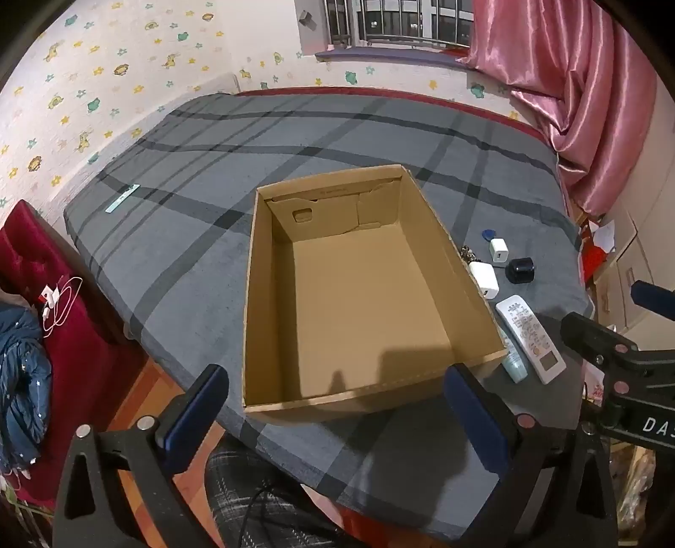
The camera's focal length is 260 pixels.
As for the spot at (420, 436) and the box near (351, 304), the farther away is the box near (351, 304).
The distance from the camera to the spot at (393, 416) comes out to 0.256 m.
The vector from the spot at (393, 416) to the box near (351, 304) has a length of 0.159 m.
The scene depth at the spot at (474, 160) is 0.580 m.
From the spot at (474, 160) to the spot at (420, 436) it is 0.652 m.
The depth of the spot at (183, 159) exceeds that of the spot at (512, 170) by 0.250 m.
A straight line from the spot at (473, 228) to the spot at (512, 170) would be 0.315 m long.
